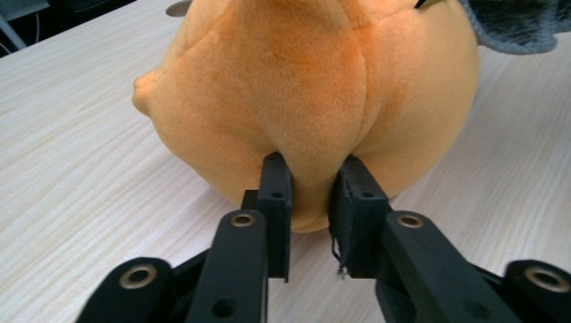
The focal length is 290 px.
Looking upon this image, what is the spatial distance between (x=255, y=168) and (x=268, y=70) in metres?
0.034

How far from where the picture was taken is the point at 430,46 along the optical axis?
92 mm

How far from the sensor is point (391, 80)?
0.092m

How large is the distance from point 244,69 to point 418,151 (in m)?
0.069

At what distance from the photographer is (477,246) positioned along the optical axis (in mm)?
138

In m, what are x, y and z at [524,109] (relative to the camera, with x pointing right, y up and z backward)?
(0.158, 0.035, -0.192)

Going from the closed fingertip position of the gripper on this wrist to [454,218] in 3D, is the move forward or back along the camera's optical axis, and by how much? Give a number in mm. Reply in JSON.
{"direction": "forward", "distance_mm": 35}

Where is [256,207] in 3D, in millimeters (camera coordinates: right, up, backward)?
(-8, -12, -76)

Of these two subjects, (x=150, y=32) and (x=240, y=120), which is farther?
(x=150, y=32)

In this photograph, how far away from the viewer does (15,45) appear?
159.7cm

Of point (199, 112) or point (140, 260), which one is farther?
point (199, 112)

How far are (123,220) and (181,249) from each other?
0.140ft

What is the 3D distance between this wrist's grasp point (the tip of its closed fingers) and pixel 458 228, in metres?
0.086

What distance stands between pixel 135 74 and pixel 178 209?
6.39 inches

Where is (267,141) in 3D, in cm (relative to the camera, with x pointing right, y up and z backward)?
(-0.6, 0.6, -9.6)

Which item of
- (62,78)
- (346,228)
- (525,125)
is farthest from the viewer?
(62,78)

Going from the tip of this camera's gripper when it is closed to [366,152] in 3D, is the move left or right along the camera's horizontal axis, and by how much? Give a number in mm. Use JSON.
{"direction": "right", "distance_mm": 18}

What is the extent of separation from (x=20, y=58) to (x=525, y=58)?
47.5cm

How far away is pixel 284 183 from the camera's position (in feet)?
0.273

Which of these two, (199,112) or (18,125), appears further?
(18,125)

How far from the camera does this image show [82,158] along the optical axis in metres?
0.200

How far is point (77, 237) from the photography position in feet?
0.527

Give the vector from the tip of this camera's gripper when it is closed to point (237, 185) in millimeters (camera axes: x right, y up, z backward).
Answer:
(-28, -2, -1)

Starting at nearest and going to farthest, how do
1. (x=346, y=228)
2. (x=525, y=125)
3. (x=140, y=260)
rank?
1. (x=140, y=260)
2. (x=346, y=228)
3. (x=525, y=125)

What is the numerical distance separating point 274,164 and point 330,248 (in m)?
0.070

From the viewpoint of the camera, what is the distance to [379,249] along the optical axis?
0.078 m

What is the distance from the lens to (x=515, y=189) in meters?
0.156
